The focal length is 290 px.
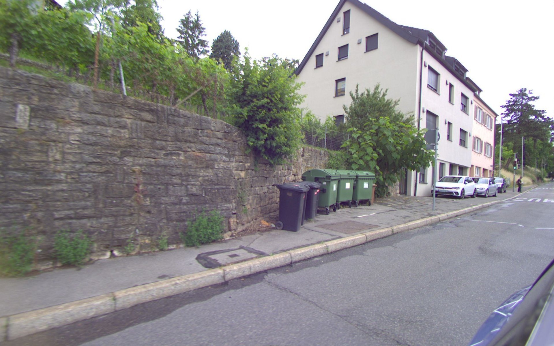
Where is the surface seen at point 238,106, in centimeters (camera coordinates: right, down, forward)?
(-78, -135, 638)

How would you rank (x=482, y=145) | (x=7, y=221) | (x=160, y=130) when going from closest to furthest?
(x=7, y=221) < (x=160, y=130) < (x=482, y=145)

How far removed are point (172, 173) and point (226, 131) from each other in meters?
1.55

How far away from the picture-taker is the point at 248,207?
6.55 metres

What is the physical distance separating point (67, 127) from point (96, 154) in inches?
21.3

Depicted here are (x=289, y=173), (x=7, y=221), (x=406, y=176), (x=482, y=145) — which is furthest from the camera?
(x=482, y=145)

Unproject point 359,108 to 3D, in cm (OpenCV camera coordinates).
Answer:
(446, -302, 1479)

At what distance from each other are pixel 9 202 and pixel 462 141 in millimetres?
28351

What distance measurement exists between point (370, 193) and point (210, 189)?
8415 mm

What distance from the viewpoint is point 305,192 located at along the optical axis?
6.80 metres

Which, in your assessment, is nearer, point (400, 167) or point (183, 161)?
point (183, 161)

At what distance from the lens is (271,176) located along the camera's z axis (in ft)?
25.9

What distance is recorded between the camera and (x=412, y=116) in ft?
58.4

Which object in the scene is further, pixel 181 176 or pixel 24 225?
pixel 181 176

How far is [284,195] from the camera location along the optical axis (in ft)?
22.3

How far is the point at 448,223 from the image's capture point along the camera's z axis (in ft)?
32.0

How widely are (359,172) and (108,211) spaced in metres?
9.39

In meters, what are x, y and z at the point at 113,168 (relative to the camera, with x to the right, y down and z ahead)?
(-2.58, -0.02, 4.62)

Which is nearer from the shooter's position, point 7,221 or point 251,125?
point 7,221

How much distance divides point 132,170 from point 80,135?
2.93ft

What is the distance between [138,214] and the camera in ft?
15.6

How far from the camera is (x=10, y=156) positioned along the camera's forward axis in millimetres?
3844

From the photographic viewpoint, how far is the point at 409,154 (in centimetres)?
1440
